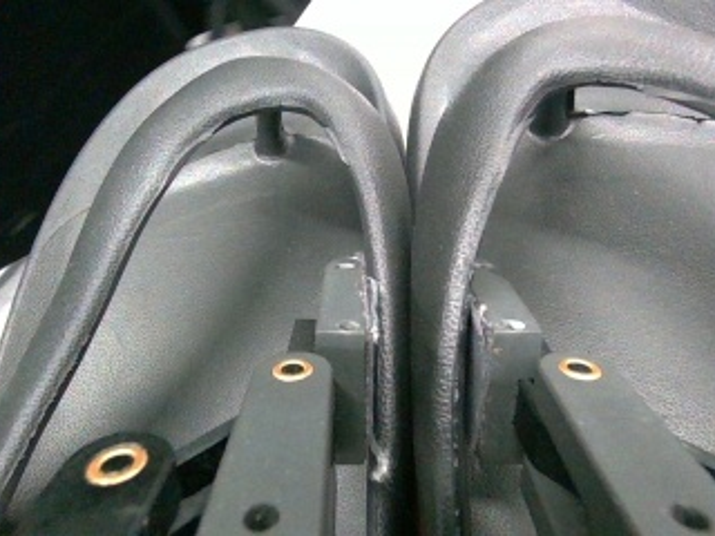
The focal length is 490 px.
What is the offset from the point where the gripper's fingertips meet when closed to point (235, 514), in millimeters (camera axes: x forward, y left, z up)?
(-63, 23, -18)

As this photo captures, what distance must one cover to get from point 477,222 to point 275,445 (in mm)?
52

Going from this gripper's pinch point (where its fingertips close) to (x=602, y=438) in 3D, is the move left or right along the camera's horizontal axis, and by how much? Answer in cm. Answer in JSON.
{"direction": "right", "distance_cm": 1.8}

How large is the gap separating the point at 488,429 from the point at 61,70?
4.237ft

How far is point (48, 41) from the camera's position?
3.396ft

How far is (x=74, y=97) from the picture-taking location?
3.686 ft

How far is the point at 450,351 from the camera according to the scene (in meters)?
0.083

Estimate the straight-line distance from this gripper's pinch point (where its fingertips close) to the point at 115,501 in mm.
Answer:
73

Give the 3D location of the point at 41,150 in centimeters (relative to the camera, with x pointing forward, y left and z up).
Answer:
(109.0, 70.4, 26.2)

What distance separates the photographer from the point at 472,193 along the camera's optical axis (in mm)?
87

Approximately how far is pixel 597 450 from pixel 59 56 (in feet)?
4.298

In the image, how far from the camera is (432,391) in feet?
0.277

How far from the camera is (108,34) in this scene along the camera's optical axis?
1156mm

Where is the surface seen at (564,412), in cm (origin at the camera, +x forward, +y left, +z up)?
(6.2, -2.7, -1.9)

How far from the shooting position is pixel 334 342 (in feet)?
0.252

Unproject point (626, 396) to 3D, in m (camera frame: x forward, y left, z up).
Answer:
(0.064, -0.036, -0.017)

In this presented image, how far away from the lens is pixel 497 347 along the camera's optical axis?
0.244 feet

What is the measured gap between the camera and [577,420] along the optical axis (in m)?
0.060

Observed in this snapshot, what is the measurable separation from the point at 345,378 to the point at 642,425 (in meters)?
0.042
